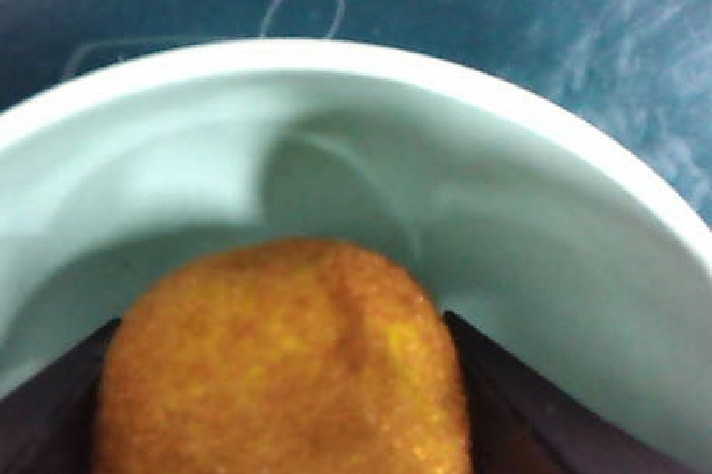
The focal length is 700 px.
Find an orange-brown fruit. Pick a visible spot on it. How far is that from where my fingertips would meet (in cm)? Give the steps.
Where the fingertips would meet: pixel (291, 336), depth: about 12.3 cm
Orange-brown fruit: pixel (282, 400), depth: about 8.8 cm
Ahead = object depth - fingertip depth = 8.8 - 12.3 = -3.5 cm
Right of the fingertips: about -0.1 cm
Down from the fingertips: about 0.0 cm
Distance = sqrt(ahead^2 + right^2 + down^2) = sqrt((-3.5)^2 + (-0.1)^2 + 0.0^2) = 3.5 cm
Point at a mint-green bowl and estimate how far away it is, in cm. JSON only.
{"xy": [165, 151], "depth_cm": 11.7}
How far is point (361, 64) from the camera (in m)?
0.08
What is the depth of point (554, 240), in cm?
10.6
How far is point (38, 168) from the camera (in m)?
0.10
